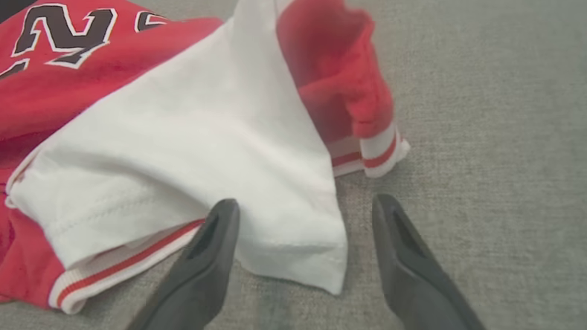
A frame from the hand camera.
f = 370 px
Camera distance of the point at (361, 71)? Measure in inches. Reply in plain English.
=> Approximately 3.9 inches.
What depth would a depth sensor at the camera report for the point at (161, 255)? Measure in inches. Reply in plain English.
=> Its depth is about 5.2 inches.
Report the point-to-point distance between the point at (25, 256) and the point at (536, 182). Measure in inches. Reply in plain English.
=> About 7.0 inches.
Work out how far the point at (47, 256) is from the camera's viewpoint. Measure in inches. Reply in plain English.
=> Roughly 5.3 inches from the viewpoint.
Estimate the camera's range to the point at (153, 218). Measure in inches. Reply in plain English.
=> Its depth is about 5.1 inches.
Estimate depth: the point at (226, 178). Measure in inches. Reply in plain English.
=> Roughly 4.6 inches.
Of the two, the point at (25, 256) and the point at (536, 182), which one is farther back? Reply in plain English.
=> The point at (25, 256), by depth.
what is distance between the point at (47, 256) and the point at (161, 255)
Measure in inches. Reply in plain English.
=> ~1.7 inches
